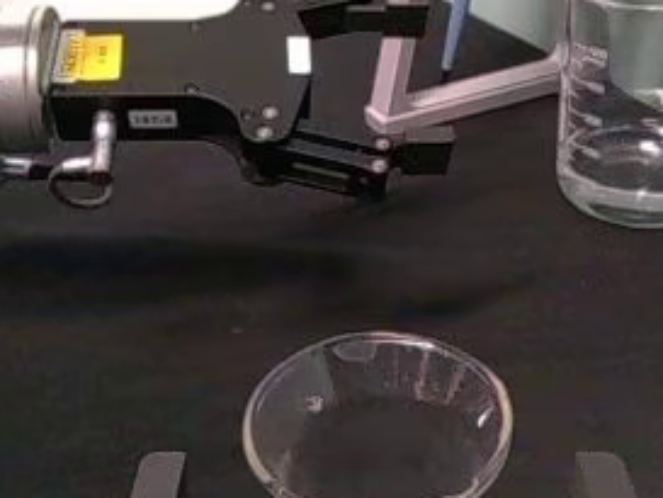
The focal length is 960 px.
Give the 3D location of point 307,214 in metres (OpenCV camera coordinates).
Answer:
(-0.013, -0.018, 0.499)

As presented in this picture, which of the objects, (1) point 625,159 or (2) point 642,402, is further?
(1) point 625,159

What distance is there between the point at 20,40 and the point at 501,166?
28.8 centimetres

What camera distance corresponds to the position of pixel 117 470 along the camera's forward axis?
354 mm

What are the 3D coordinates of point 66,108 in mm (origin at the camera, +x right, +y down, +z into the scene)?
(-96, -51, 344)

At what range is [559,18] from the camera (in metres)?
0.625

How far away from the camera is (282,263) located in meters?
0.462

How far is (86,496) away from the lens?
1.131 ft

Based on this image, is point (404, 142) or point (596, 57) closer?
point (404, 142)

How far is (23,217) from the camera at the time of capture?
0.518 metres

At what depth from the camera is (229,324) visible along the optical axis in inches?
16.73

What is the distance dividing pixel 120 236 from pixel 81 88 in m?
0.165

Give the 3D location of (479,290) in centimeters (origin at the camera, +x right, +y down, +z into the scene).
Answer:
(6.7, 1.8, 43.5)

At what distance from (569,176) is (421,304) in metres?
0.118

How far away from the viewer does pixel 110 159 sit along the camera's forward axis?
336 millimetres

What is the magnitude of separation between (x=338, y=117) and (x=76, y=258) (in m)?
0.205

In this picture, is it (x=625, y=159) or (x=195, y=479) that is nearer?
(x=195, y=479)

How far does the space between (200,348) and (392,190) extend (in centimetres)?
15.7

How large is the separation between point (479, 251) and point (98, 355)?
183mm

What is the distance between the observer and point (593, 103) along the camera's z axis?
45.4 centimetres

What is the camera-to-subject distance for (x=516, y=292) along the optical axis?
432 millimetres
